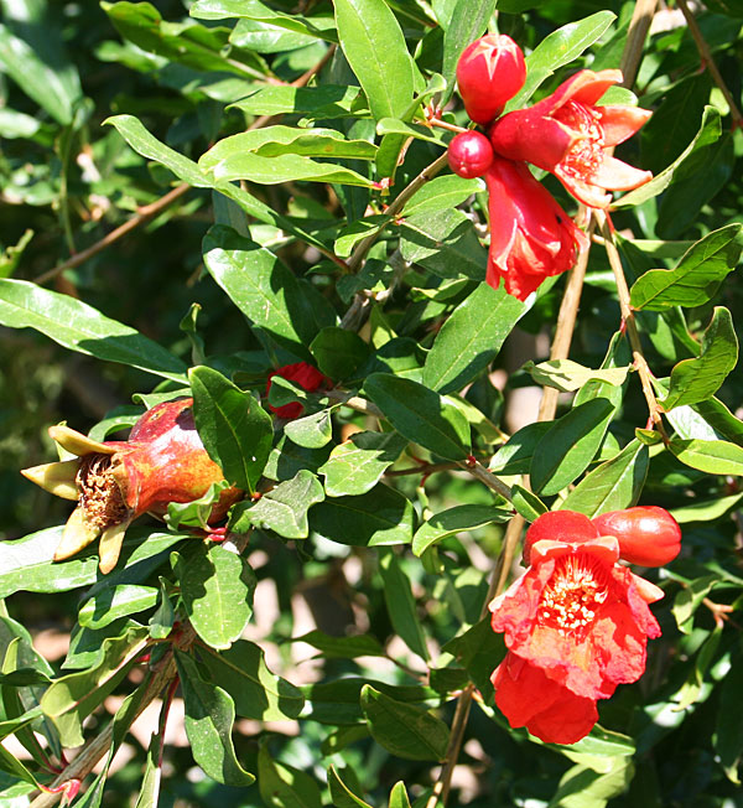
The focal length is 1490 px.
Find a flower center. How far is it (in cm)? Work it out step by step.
Pixel: (573, 594)
Edge pixels: (557, 630), (591, 558)
Span in pixels = √((591 − 557)² + (630 − 558)²) = 80 px
Real span ≈ 2.1 cm
Depth = focal length × real span ÷ span in pixels = 1490 × 2.1 ÷ 80 = 39.1 cm
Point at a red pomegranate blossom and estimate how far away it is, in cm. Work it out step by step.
Pixel: (570, 633)
Edge pixels: (543, 740), (595, 527)
Span in pixels = √((595 − 543)² + (740 − 527)²) = 219 px
Real span ≈ 5.9 cm
Depth = focal length × real span ÷ span in pixels = 1490 × 5.9 ÷ 219 = 40.1 cm
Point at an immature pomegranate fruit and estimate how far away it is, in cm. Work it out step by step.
Pixel: (130, 477)
Edge pixels: (51, 492), (202, 447)
Span in pixels = √((202 − 51)² + (492 − 447)²) = 158 px
Real span ≈ 4.5 cm
Depth = focal length × real span ÷ span in pixels = 1490 × 4.5 ÷ 158 = 42.4 cm
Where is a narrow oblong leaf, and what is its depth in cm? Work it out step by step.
Pixel: (230, 426)
Edge pixels: (201, 366), (256, 483)
Span in pixels = √((256 − 201)² + (483 − 366)²) = 129 px
Real span ≈ 3.7 cm
Depth = focal length × real span ÷ span in pixels = 1490 × 3.7 ÷ 129 = 42.7 cm
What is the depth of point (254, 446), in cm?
43.0
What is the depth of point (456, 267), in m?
0.437
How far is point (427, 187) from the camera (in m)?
0.427
